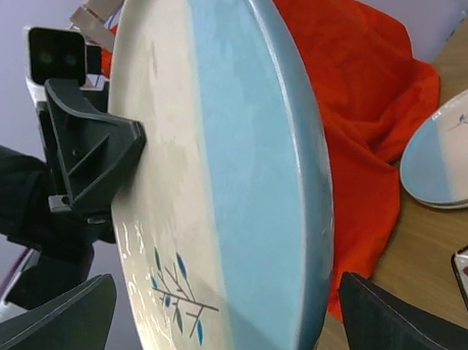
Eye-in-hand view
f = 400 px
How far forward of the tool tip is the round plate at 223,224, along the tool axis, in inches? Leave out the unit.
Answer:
0.5
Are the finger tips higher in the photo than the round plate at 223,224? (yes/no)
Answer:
no
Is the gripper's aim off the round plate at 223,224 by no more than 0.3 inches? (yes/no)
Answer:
no
